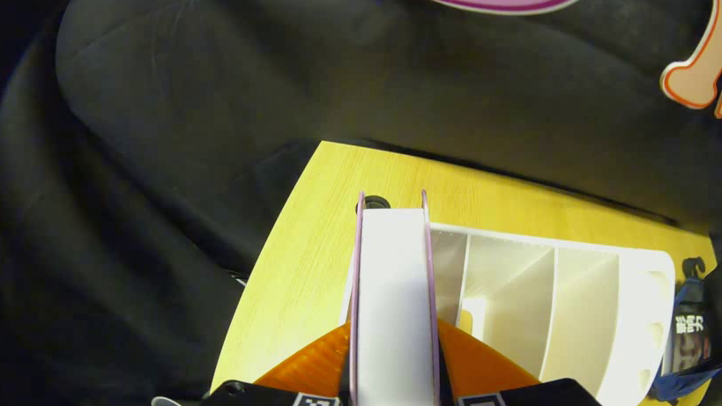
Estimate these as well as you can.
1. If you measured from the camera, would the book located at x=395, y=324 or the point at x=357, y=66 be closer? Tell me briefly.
The book located at x=395, y=324 is closer.
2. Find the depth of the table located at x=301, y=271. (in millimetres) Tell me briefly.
366 mm or so.
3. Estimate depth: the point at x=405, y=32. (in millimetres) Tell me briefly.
233 mm.
